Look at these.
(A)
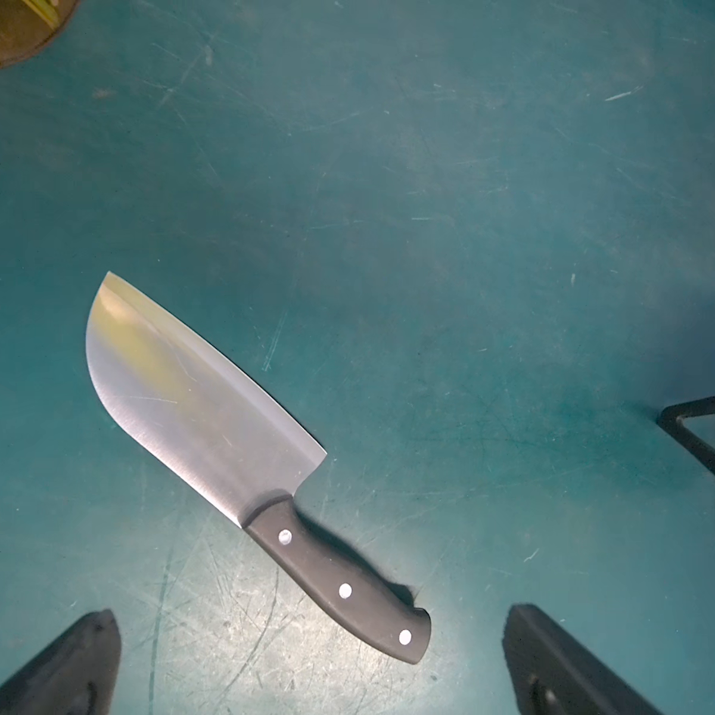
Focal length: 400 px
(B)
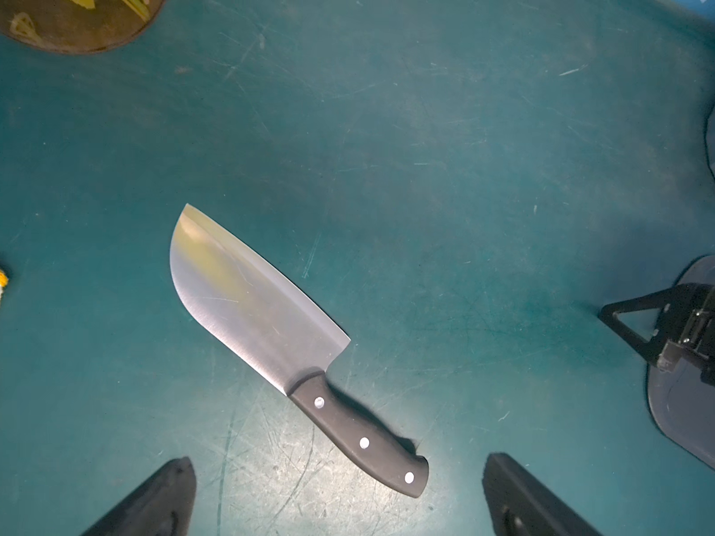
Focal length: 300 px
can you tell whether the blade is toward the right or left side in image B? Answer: Left
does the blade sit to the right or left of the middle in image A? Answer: Left
